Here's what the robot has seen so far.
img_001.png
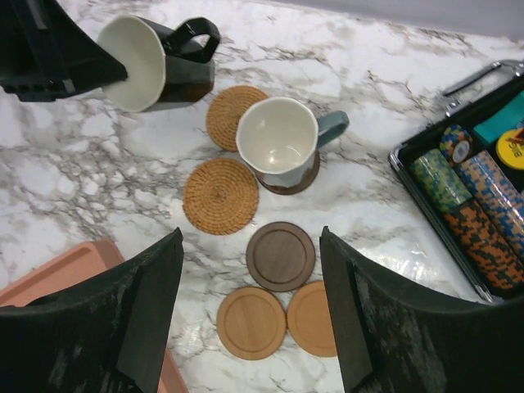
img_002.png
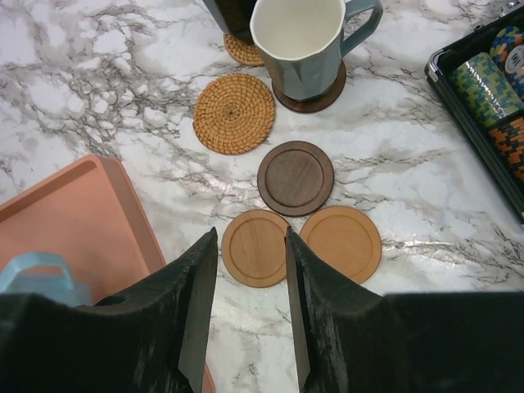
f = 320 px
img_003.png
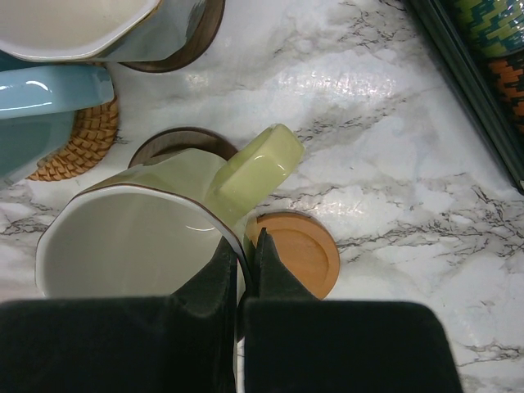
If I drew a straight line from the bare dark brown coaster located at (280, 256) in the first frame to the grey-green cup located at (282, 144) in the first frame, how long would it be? 14.7 cm
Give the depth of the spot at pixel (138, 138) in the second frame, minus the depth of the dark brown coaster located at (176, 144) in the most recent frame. 22.1 cm
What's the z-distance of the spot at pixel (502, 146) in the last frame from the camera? 20.4 cm
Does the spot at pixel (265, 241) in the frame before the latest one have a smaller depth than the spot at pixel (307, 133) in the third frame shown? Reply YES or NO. NO
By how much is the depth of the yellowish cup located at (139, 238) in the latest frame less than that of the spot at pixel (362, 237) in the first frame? 23.8 cm
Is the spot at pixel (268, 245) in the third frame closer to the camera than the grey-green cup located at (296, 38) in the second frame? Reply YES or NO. YES
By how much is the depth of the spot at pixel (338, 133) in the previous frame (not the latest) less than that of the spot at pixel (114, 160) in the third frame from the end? 10.4 cm
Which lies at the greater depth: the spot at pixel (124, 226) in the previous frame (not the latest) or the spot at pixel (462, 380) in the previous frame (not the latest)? The spot at pixel (124, 226) in the previous frame (not the latest)
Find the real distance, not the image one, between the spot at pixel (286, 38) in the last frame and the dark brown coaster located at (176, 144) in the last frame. 9.8 cm
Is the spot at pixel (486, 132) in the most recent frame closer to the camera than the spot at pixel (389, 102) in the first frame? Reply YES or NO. YES
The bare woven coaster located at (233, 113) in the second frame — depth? 40.4 cm
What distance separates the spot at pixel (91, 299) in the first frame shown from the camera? 7.7 cm
